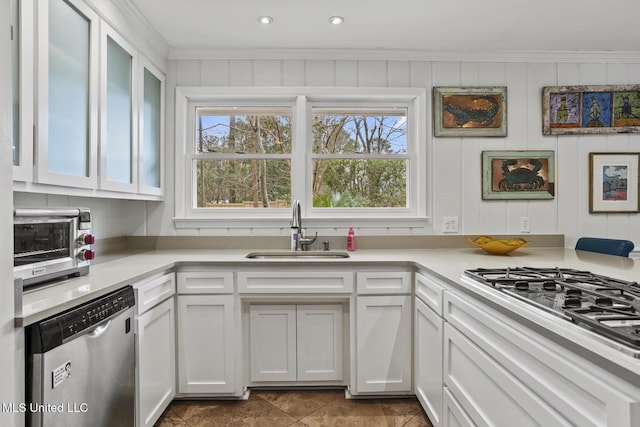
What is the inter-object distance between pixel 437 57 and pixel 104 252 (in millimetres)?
2596

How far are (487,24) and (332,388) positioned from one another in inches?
95.2

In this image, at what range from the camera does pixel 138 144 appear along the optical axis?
2.28m

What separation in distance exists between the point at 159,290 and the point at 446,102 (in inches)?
87.9

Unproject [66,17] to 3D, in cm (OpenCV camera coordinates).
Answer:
(-105, -81, 160)

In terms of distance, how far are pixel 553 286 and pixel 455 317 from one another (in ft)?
1.33

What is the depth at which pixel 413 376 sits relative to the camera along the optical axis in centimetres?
222

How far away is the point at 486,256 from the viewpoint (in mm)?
2373

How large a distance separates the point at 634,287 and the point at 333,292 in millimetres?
1367

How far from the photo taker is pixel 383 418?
2.10 meters

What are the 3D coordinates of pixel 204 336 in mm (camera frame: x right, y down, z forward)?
(-657, 699, 2199)

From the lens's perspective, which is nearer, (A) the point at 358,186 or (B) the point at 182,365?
(B) the point at 182,365

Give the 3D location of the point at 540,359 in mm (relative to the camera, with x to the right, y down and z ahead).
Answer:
(551, 365, 966)

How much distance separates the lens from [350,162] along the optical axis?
9.43 ft

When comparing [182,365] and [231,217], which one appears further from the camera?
[231,217]

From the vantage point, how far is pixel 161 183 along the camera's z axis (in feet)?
8.77

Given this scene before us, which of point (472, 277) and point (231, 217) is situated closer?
point (472, 277)

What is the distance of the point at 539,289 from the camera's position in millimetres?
1285

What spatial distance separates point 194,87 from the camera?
2.73m

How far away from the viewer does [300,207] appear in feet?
8.89

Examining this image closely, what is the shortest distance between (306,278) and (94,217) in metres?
1.35

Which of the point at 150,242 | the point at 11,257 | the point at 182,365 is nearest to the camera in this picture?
the point at 11,257

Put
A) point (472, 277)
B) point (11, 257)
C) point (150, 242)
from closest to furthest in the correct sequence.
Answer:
point (11, 257), point (472, 277), point (150, 242)
